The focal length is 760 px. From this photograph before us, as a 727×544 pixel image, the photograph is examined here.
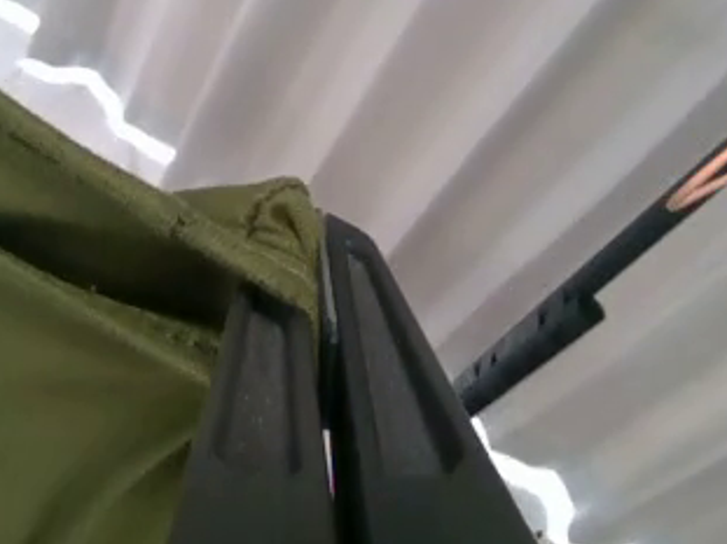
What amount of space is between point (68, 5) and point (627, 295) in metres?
1.16

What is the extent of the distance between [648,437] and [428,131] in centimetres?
64.2

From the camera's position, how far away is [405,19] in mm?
1195

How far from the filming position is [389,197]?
4.459 ft

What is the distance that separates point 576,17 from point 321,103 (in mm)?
439

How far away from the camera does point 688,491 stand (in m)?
1.37

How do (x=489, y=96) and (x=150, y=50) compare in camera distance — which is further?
(x=150, y=50)

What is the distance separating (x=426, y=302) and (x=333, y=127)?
0.36m

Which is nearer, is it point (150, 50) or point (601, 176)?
point (601, 176)

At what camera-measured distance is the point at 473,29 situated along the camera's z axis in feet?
3.83

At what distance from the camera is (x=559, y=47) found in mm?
1125

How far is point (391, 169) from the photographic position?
1.34 m

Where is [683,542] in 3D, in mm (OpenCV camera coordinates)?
(554, 477, 1428)

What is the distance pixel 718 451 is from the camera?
1305 mm

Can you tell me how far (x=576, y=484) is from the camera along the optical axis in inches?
58.25

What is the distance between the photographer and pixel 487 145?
4.027 ft

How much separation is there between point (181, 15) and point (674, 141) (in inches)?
33.57

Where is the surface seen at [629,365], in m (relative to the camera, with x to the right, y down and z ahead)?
(0.426, 0.152, 1.311)

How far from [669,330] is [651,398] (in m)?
0.14

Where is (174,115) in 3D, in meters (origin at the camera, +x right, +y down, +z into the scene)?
(-0.382, -0.317, 1.477)
